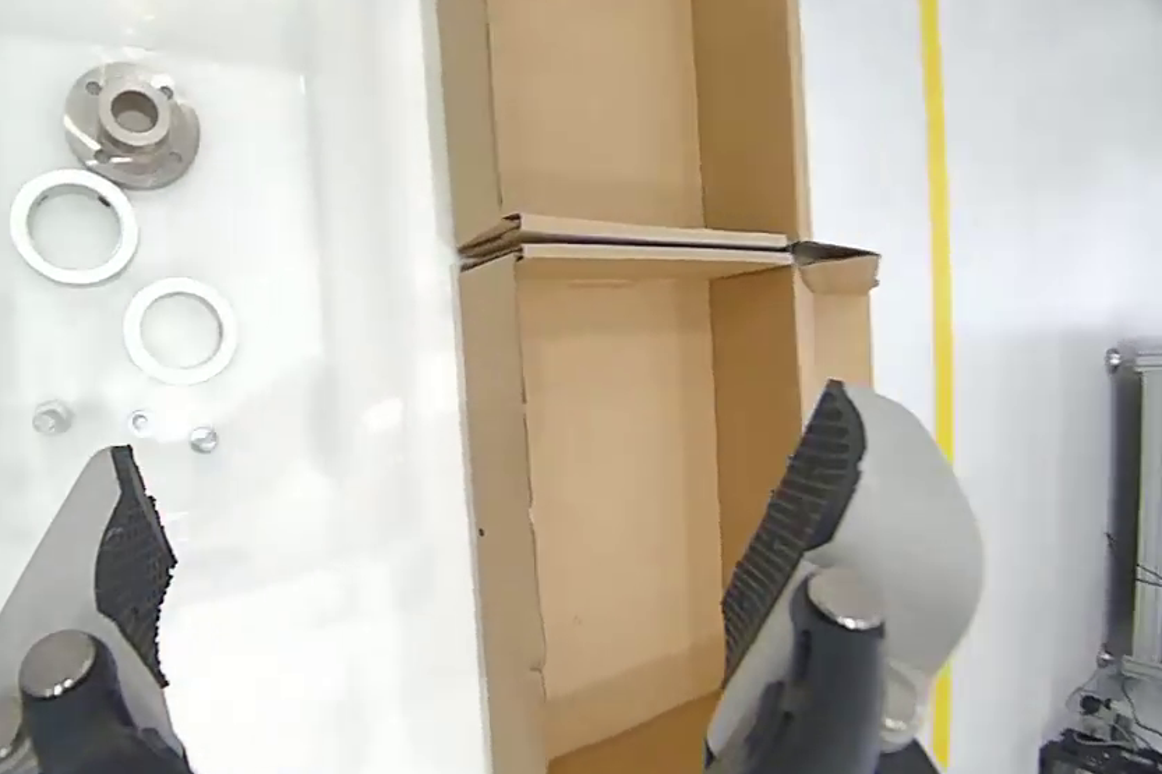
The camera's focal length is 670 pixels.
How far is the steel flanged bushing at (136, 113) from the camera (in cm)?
31.2
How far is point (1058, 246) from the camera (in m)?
2.103
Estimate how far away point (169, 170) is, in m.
0.315
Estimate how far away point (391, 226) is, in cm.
37.2
